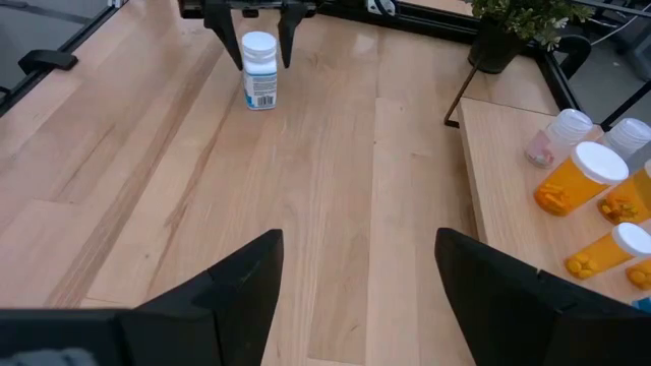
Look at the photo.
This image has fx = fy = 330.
so where's the white bottle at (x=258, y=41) relative to the camera? x, y, z please, in millimetres, axes x right, y down, z forward.
(-77, -162, 372)

